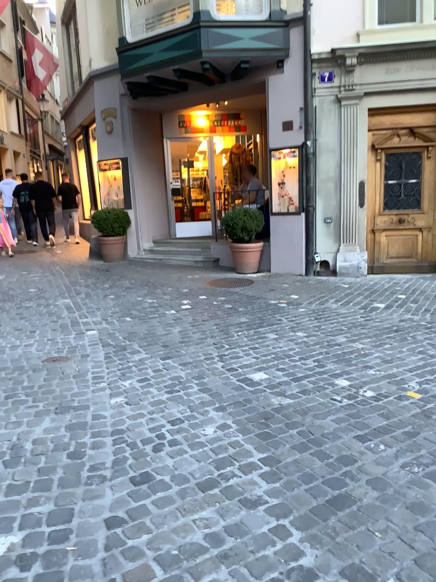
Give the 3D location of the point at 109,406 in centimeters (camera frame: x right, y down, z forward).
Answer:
(-65, 73, 290)

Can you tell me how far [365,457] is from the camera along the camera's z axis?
2.25 m

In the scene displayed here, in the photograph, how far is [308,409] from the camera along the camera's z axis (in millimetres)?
2803

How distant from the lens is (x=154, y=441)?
2.46m

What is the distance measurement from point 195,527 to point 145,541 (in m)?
0.19

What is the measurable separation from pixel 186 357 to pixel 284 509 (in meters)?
2.03

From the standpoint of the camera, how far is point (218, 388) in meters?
3.16

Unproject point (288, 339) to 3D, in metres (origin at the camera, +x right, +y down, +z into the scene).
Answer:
(0.63, 0.48, 4.28)

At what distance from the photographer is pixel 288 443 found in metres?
2.40

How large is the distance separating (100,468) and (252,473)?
0.70 m

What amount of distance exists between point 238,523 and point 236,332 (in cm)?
274

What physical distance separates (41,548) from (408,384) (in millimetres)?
2365

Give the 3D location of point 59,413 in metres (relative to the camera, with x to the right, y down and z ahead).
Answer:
(-0.93, 0.76, 2.83)

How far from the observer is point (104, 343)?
420 centimetres

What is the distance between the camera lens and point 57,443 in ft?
8.14

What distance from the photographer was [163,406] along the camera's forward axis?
289 centimetres

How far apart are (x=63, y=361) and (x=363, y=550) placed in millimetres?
2714

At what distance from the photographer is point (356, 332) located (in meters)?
4.48
